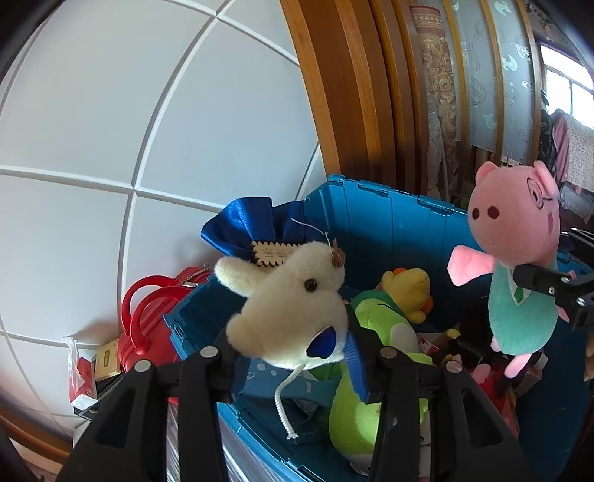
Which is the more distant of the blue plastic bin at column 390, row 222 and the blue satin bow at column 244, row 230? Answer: blue plastic bin
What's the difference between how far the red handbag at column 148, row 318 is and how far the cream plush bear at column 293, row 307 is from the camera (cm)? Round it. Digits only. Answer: 28
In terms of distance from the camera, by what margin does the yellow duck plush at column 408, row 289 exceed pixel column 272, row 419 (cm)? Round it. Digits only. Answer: 18
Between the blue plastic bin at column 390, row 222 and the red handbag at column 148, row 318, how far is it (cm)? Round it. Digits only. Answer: 50
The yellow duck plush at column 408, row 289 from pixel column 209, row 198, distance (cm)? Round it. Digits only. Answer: 45
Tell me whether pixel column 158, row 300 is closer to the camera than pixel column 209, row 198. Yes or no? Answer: yes
